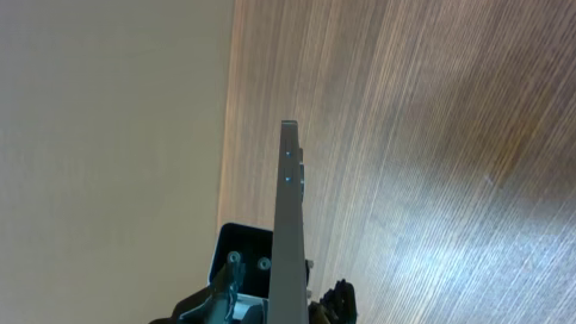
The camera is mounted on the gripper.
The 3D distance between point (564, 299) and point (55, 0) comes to 537 millimeters.
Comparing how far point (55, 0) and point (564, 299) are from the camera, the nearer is point (564, 299).
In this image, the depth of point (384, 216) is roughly 422 millimeters.
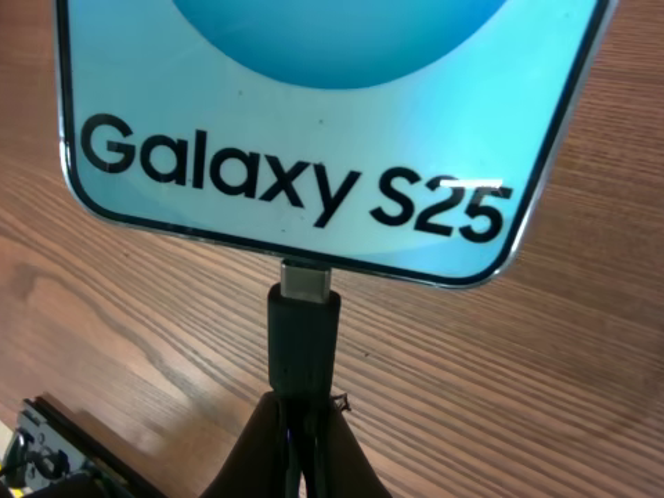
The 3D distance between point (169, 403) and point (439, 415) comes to 235 millimeters.
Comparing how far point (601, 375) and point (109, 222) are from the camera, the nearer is point (109, 222).
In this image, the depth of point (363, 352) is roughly 325 millimeters.
